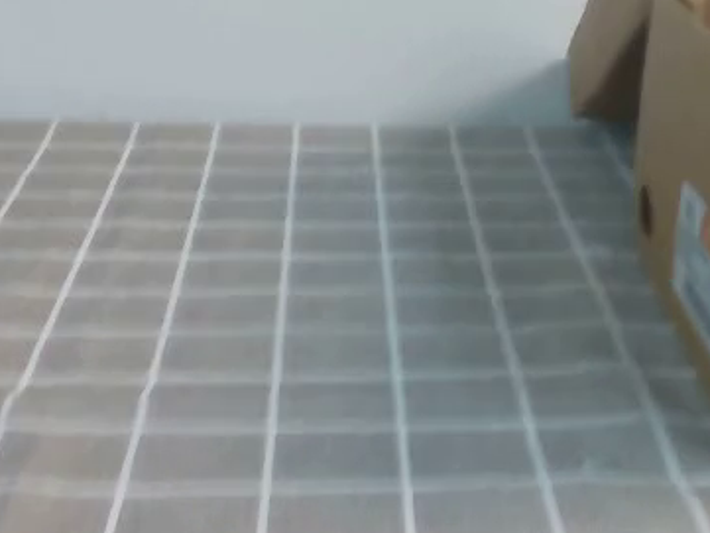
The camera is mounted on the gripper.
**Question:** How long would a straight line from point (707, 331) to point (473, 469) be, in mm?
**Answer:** 118 mm

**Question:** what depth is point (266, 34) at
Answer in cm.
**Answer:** 75.2 cm

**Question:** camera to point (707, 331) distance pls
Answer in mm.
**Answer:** 462 mm

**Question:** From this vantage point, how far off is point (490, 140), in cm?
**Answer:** 73.7 cm

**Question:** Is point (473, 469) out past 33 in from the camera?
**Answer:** nope

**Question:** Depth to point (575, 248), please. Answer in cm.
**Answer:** 58.7 cm

